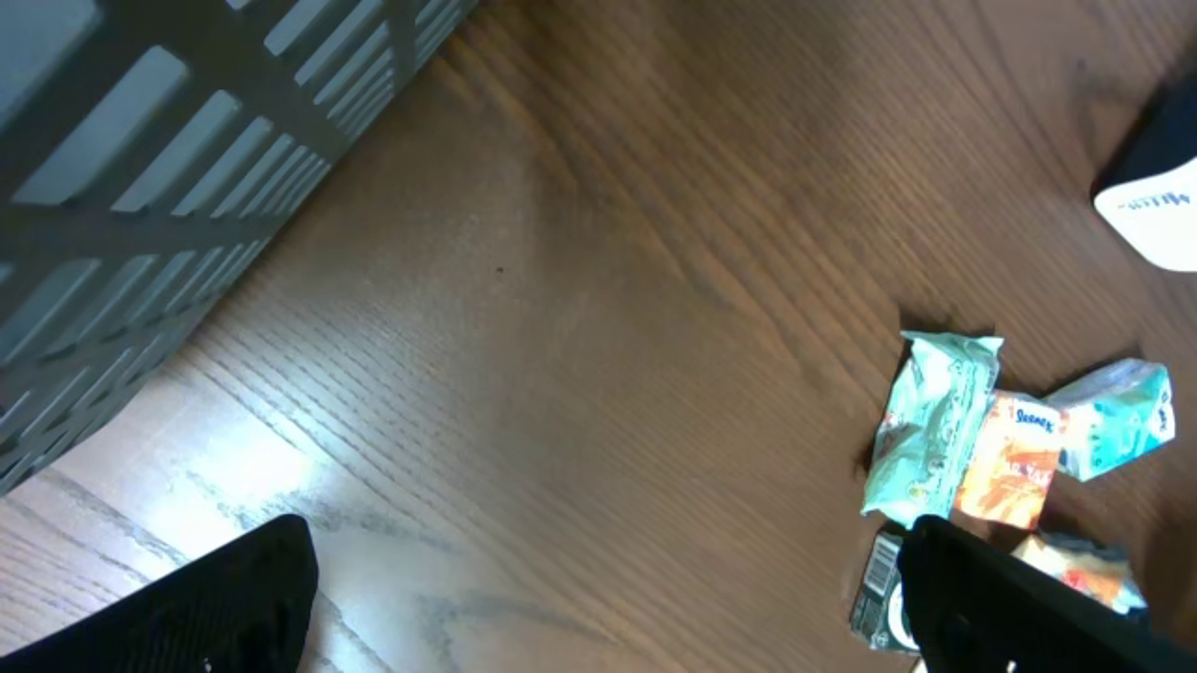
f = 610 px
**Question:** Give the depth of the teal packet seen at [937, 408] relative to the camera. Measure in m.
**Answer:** 0.331 m

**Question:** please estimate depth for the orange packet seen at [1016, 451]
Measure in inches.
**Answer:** 13.7 in

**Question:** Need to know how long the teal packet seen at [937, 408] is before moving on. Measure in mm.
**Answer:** 109 mm

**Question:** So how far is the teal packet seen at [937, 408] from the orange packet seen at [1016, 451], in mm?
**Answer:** 64 mm

